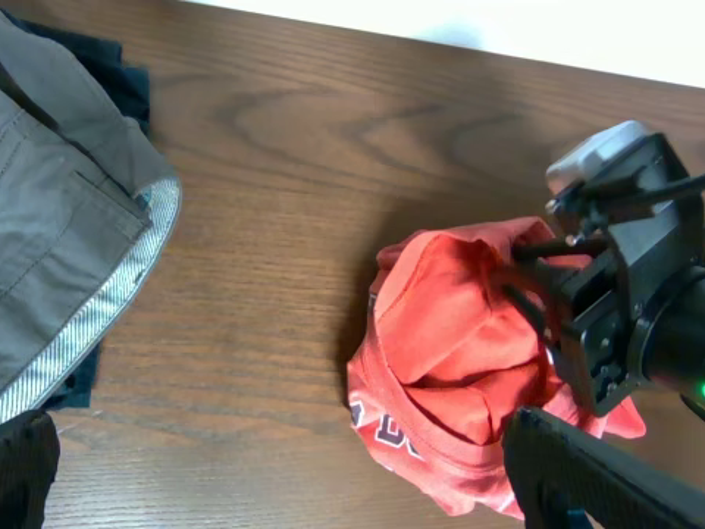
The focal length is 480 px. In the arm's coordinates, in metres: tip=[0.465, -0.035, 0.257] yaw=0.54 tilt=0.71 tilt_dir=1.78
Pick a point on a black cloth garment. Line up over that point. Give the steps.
Black cloth garment: pixel (124, 80)
Where the gripper would land: (182, 384)
Gap right in the picture ≈ -0.054 m
Gap up in the picture ≈ 0.212 m
Picture right, in the arm's axes = (cos(yaw), sin(yaw)) = (cos(0.54), sin(0.54)) = (0.858, 0.514)
Picture up, in the arm's axes = (-sin(yaw), cos(yaw)) = (-0.514, 0.858)
Move = gap right · picture right + gap up · picture up = -0.054 · (0.858, 0.514) + 0.212 · (-0.514, 0.858) = (-0.155, 0.154) m
Target = tip + move = (0.465, -0.035) + (-0.155, 0.154) = (0.310, 0.119) m
Distance to move = √((-0.155)² + 0.154²) = 0.218 m
Lined up to begin with (within 0.02 m)? 0.218 ≥ 0.02, so no
